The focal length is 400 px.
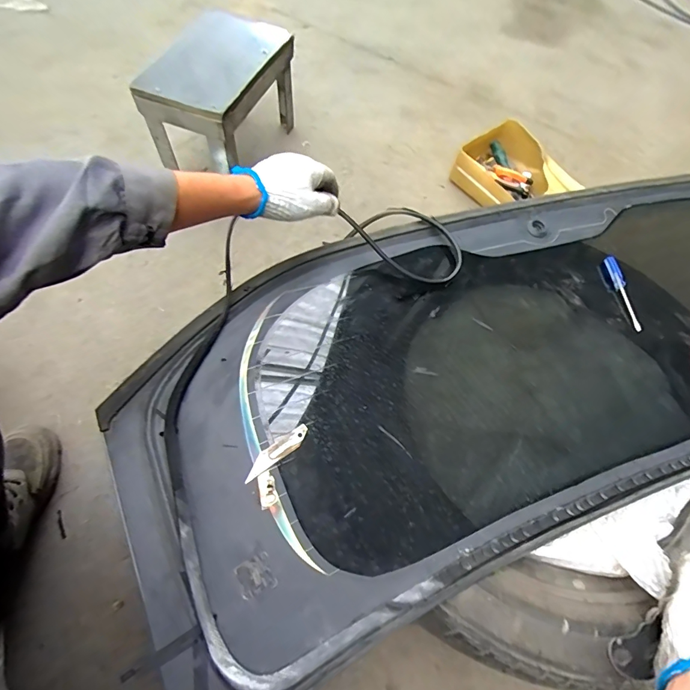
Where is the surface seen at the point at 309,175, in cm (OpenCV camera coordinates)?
(-4.1, -19.6, 45.9)

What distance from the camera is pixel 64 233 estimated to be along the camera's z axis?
0.965 ft

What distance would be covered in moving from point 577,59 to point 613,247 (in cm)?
109.0

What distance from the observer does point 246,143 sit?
3.301 ft

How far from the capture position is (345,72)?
136.3cm

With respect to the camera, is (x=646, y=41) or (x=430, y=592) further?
(x=646, y=41)

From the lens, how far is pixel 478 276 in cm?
58.7

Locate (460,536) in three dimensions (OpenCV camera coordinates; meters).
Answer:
(0.122, 0.202, 0.417)

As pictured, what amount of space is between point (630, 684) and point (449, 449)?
10.71 inches

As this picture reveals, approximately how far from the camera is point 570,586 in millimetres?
423

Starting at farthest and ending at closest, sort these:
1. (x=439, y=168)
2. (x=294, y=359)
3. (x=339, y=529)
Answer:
1. (x=439, y=168)
2. (x=294, y=359)
3. (x=339, y=529)

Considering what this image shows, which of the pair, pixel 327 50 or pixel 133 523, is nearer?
pixel 133 523

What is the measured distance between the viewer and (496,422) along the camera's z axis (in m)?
0.49

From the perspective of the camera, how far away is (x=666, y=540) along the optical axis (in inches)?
18.20

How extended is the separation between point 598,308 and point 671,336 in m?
0.11

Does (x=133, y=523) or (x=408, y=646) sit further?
(x=408, y=646)

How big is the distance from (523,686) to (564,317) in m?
0.51

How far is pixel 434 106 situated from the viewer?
121.9 centimetres

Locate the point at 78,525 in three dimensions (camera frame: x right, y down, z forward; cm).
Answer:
(-39.0, 26.4, 57.9)

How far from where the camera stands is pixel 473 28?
1.35 meters

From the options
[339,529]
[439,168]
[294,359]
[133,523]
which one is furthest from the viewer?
[439,168]

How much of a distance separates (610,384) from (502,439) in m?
0.18

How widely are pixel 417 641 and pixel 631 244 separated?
696 millimetres
